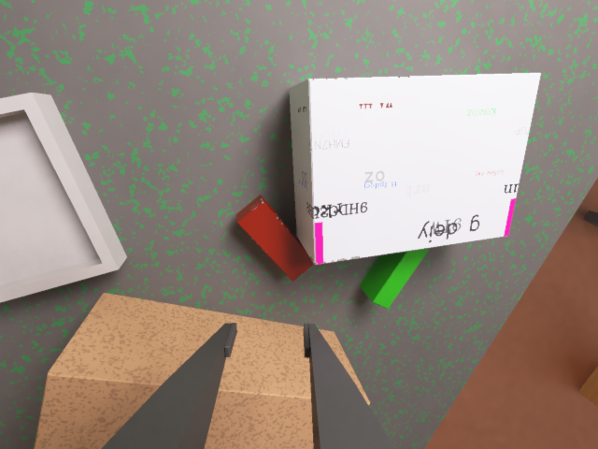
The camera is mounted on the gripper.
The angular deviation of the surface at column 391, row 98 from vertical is 90°.
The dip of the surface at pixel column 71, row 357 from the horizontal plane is 90°.
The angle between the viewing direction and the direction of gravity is 23°.
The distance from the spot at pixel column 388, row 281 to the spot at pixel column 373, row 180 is 4.2 in.
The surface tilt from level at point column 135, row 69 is 0°.
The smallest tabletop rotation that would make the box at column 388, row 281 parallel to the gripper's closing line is 60°.
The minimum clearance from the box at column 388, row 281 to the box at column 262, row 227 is 2.6 in.
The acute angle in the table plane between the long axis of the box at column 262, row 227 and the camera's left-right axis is 53°.
